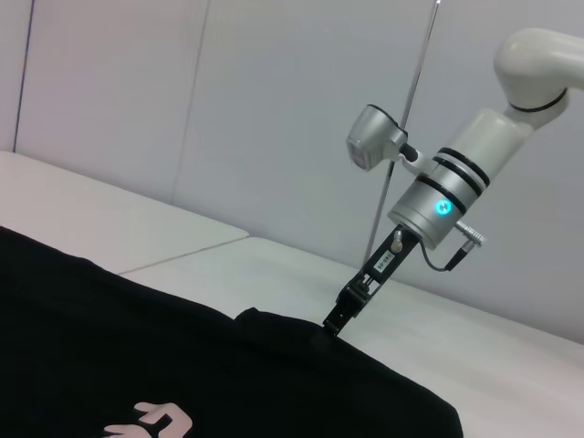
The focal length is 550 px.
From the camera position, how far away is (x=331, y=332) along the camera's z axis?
22.60 inches

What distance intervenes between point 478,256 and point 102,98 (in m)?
0.726

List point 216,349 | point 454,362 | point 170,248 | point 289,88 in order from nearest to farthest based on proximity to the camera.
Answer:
1. point 216,349
2. point 454,362
3. point 170,248
4. point 289,88

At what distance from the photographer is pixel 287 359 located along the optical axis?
0.503 metres

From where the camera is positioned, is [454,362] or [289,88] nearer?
[454,362]

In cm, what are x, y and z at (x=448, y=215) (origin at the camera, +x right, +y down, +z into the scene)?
(15.3, -0.6, 52.3)

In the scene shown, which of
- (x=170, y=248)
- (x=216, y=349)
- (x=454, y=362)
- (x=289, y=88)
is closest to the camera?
(x=216, y=349)

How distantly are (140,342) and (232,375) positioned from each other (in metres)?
0.087

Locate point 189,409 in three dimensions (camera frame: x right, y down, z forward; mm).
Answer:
(-70, 136, 406)

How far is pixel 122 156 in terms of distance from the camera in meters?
1.053

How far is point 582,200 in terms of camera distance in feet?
2.580

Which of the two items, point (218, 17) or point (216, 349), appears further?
point (218, 17)

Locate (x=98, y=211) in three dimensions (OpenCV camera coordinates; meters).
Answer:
(-0.290, -0.017, 0.864)

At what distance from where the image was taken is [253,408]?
42.3cm

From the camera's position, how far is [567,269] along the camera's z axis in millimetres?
804

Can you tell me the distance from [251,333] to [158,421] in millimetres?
162

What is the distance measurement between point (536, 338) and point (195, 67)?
2.268 feet

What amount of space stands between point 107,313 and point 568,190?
63.9 cm

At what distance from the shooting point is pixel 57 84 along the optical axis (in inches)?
42.53

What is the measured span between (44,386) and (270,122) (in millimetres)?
630

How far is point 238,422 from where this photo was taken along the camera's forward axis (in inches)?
15.90

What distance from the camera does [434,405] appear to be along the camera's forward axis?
48.3 cm

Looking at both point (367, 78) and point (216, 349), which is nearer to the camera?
point (216, 349)
